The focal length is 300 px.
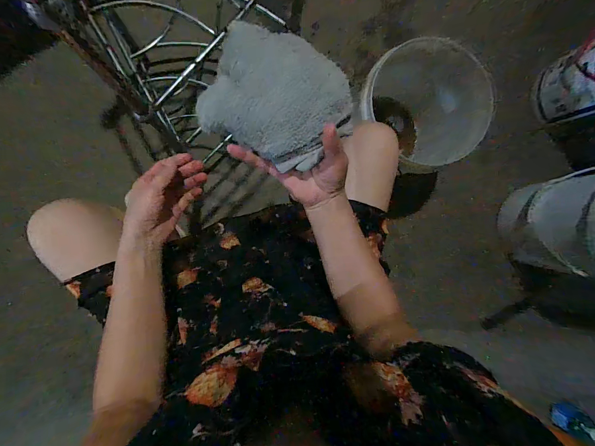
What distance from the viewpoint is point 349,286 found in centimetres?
42.5

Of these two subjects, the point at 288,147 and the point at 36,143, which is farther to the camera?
the point at 36,143

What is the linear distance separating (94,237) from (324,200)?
416 mm

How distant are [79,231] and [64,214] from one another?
35 millimetres

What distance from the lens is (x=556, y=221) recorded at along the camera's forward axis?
0.504 m

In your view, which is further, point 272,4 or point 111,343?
point 272,4

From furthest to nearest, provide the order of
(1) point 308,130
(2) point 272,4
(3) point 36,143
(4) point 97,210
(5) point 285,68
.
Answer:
(2) point 272,4, (4) point 97,210, (3) point 36,143, (1) point 308,130, (5) point 285,68

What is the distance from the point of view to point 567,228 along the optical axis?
480 mm

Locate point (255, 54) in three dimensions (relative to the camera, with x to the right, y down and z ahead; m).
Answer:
(-0.043, -0.173, 0.312)

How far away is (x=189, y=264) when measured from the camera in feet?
1.837

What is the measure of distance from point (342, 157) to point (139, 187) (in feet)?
0.906

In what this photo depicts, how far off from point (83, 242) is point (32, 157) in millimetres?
150

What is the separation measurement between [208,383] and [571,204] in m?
0.551

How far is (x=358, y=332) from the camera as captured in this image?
0.411m

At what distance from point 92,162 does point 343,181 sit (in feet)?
1.457

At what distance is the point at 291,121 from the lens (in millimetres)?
340

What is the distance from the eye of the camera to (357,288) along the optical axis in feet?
1.380

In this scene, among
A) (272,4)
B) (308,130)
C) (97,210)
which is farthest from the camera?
(272,4)

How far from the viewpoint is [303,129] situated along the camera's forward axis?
34.7 centimetres

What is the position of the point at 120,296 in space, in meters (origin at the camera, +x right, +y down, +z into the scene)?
(-0.224, 0.093, 0.367)

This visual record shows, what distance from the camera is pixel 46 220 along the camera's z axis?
454 millimetres

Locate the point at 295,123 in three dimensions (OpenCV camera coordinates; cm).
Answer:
(-0.2, -11.1, 34.2)

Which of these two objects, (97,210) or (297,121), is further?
(97,210)
